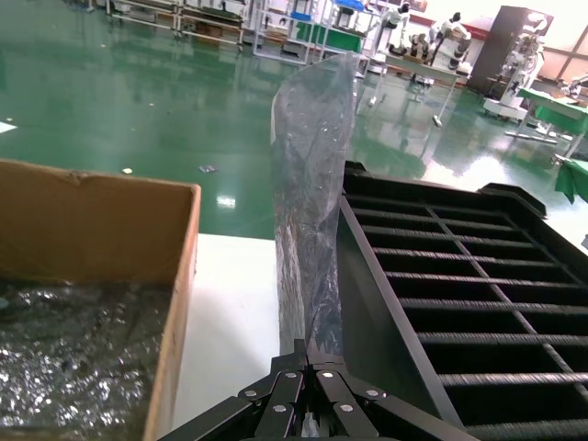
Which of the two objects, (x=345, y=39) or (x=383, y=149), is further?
(x=345, y=39)

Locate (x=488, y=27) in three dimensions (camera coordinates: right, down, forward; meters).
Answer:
(3.501, -3.414, 6.343)

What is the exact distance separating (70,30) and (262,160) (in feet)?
12.482

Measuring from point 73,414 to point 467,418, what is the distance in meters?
0.315

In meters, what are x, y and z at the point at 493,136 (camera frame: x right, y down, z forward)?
(2.806, -1.145, 4.961)

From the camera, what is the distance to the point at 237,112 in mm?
3417

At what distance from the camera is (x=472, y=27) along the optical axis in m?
6.355

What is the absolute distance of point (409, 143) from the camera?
149.81 inches

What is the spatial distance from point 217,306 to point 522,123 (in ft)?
21.214

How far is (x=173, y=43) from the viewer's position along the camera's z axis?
209.67 inches

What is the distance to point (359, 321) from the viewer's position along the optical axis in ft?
1.079

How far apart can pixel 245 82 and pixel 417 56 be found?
86.94 inches

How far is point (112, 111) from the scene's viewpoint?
2785 mm

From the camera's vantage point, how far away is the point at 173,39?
18.096 feet

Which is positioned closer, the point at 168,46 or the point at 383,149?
the point at 383,149

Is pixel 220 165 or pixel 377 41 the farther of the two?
pixel 377 41

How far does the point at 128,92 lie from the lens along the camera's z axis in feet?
10.558
